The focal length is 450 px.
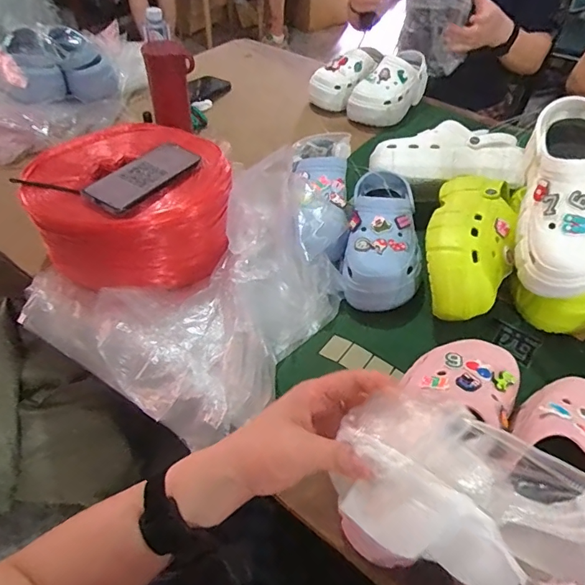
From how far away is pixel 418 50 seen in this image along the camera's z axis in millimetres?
1111

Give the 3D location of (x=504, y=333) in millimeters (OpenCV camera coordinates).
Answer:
(297, 58, 629)

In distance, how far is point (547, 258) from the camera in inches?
20.84

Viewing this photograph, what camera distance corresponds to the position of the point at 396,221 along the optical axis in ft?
2.12

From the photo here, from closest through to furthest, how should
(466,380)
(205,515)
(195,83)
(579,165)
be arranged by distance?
(205,515) < (466,380) < (579,165) < (195,83)

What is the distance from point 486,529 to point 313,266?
0.41m

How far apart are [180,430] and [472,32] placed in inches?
38.53

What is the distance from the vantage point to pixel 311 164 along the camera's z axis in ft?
2.41

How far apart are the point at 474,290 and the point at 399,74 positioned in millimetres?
670

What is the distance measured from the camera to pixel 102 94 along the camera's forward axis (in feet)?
3.17

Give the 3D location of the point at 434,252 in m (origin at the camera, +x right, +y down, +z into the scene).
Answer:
(0.184, -0.052, 0.584)

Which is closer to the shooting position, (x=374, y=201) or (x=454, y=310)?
(x=454, y=310)

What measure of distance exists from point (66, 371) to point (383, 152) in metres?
0.83

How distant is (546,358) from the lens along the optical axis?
0.61 metres

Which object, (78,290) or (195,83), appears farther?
(195,83)

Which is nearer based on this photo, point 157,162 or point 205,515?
point 205,515

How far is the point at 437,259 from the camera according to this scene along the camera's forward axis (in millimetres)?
580

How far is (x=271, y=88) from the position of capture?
1225mm

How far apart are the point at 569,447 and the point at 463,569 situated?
187mm

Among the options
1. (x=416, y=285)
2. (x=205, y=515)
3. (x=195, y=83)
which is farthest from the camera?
(x=195, y=83)

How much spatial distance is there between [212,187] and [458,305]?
14.40 inches

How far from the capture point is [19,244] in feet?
3.51

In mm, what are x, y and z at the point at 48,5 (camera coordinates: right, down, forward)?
(-1235, -1453, 2273)
